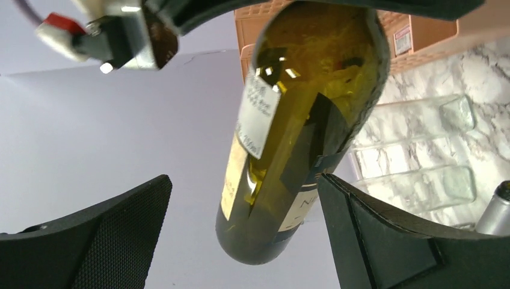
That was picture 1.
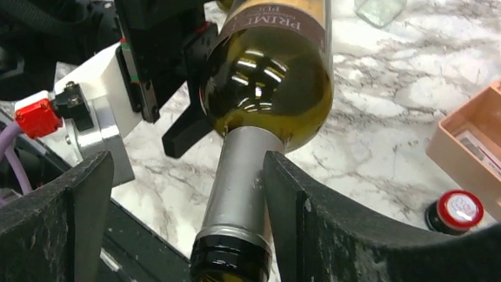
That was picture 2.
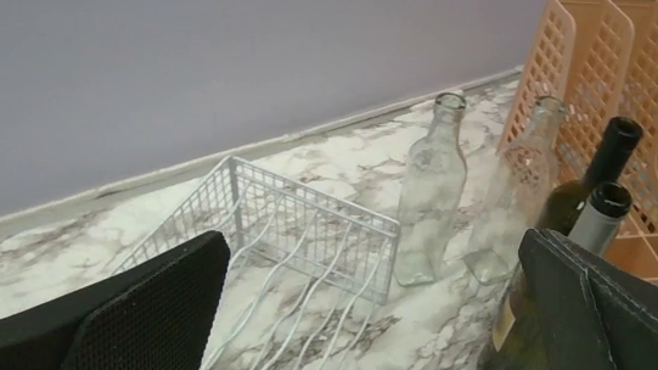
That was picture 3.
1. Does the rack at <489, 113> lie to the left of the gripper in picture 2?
No.
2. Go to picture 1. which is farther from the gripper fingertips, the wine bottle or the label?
The wine bottle.
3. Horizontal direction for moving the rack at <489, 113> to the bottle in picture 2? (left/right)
Left.
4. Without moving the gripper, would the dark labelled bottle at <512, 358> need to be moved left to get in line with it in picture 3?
Yes.
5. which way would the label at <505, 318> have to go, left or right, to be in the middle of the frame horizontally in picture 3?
Left.
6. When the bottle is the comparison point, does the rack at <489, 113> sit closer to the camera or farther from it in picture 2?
Farther.
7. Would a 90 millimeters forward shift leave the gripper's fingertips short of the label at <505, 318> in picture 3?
Yes.
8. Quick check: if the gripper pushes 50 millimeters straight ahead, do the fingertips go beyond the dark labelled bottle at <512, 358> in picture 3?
No.
